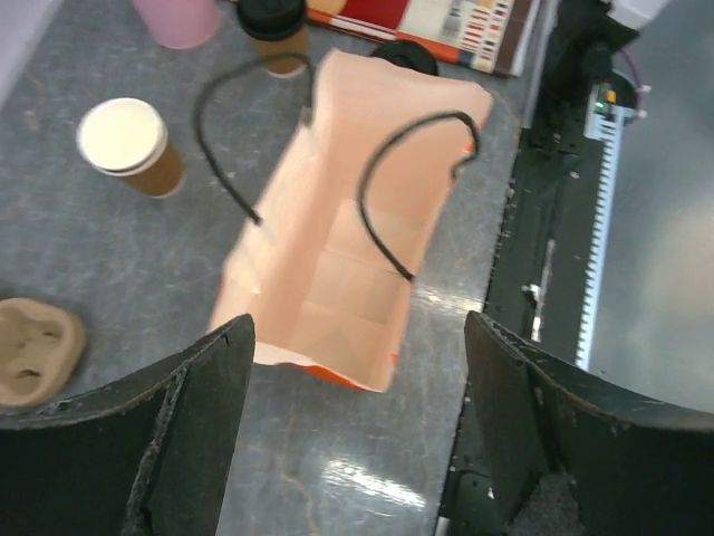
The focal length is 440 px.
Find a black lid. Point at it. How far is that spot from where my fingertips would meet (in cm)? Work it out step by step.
Where the fingertips would meet: pixel (358, 324), depth ≈ 14.9 cm
Black lid: pixel (266, 19), depth ≈ 50.7 cm
Ahead = object depth − fingertip depth = 50.7 − 14.9 = 35.8 cm
Right of the fingertips ≈ -11.2 cm
Down from the fingertips ≈ -31.1 cm
Distance = √(ahead² + right² + down²) = √(35.8² + (-11.2)² + (-31.1)²) = 48.7 cm
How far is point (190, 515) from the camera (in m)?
0.096
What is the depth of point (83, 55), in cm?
62.7
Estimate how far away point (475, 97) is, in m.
0.294
